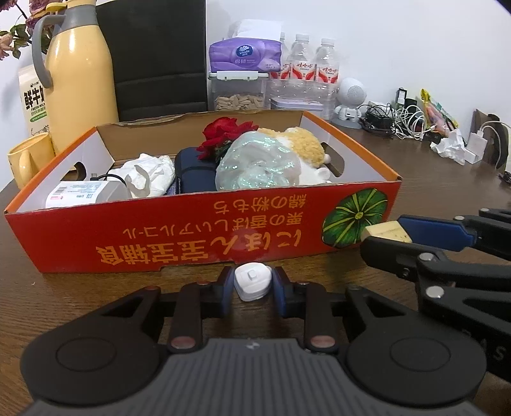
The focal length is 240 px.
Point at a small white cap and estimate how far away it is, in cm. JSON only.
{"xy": [253, 282], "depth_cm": 14.9}
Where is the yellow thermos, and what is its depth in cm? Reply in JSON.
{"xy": [78, 77], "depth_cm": 24.9}
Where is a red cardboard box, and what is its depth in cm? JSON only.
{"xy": [198, 234], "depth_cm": 15.4}
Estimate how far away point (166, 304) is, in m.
0.091
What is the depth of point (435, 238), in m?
0.120
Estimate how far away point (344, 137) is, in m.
0.241
